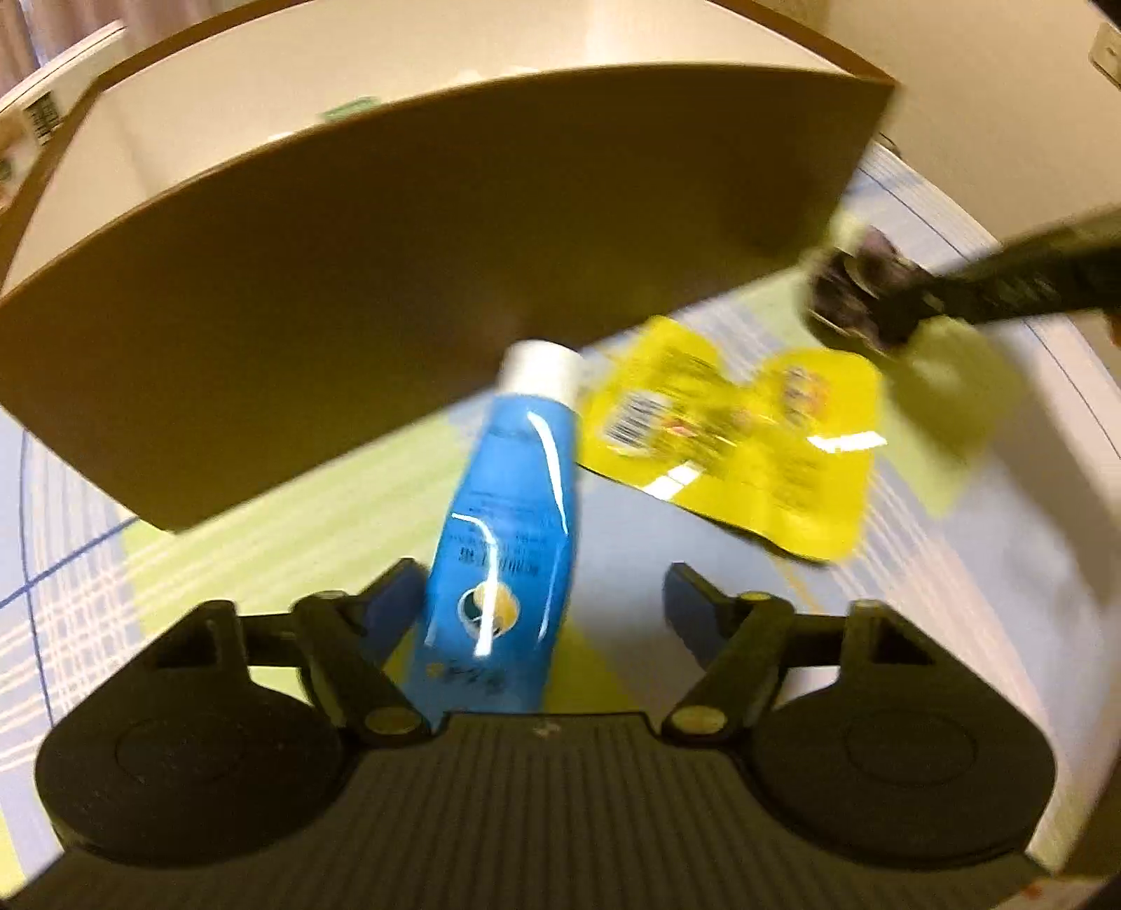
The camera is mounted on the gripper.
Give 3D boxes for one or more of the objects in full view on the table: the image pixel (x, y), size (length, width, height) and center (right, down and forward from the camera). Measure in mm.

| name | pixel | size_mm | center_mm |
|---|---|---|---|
| yellow plastic packet | [785, 457] | [103, 73, 30] | [65, -13, 177] |

